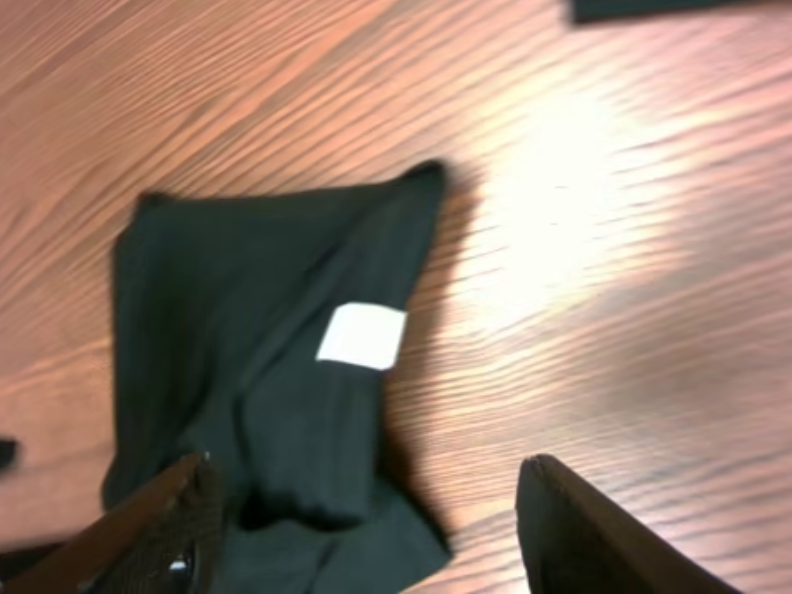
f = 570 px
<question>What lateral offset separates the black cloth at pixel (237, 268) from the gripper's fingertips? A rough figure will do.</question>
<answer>3 inches left</answer>
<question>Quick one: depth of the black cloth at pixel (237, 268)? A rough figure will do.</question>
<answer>13 inches</answer>
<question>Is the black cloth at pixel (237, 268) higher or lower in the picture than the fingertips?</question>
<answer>higher</answer>
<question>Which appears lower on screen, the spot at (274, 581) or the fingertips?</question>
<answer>the spot at (274, 581)</answer>
